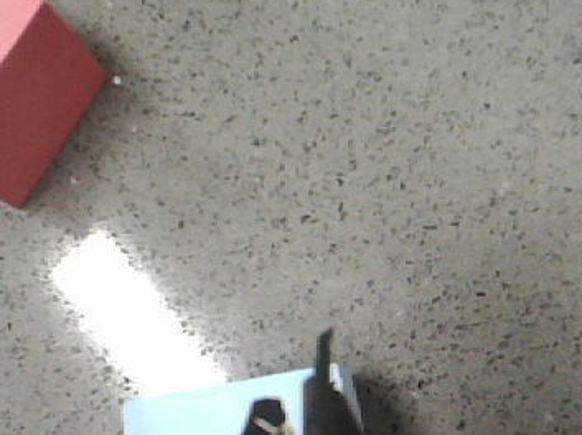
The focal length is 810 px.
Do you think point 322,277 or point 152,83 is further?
point 152,83

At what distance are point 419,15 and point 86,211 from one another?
14.0 centimetres

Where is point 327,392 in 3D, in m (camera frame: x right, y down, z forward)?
(0.005, 0.024, 0.112)

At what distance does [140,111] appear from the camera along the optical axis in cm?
30.0

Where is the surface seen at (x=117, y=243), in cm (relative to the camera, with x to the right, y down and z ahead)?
(-6.2, 0.9, 29.0)

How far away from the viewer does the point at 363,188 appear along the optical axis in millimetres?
284

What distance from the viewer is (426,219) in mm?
279

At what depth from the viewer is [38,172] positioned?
29.4 centimetres

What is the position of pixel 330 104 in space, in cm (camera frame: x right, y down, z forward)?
(1.4, -4.0, 29.2)

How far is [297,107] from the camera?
0.963 ft

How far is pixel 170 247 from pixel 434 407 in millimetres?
106

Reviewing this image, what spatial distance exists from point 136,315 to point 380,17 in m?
0.139

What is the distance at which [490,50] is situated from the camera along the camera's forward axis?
0.290 metres

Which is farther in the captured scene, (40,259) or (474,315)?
(40,259)

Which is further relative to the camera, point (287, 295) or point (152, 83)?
point (152, 83)

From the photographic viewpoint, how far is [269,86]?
29.6 centimetres

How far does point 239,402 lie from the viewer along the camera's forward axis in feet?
0.693

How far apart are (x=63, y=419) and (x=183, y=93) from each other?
123 millimetres

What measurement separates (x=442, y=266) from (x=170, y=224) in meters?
0.096

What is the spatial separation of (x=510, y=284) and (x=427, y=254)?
0.029 meters

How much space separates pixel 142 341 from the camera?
0.281 m
